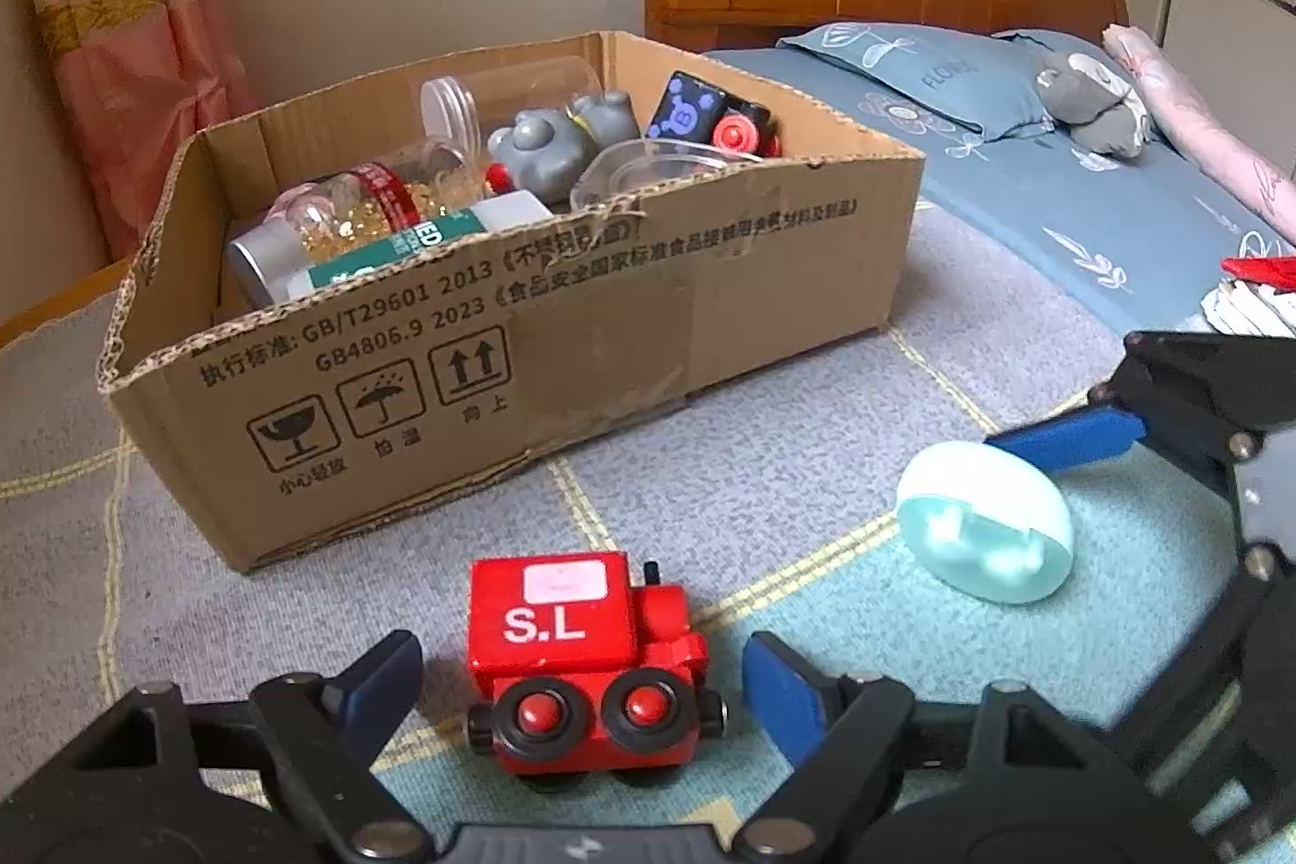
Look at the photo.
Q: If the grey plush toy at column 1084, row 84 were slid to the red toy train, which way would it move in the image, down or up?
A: down
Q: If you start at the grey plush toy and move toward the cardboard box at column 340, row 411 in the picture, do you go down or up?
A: down
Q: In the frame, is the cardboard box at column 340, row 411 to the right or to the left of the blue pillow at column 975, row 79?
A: left
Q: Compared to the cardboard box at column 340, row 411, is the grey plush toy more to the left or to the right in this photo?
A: right
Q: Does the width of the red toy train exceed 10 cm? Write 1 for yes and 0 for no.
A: 0
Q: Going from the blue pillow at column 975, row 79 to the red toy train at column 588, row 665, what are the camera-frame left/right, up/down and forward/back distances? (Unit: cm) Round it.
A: left by 59 cm, down by 65 cm, back by 61 cm
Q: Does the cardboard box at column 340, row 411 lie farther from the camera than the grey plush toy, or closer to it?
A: closer
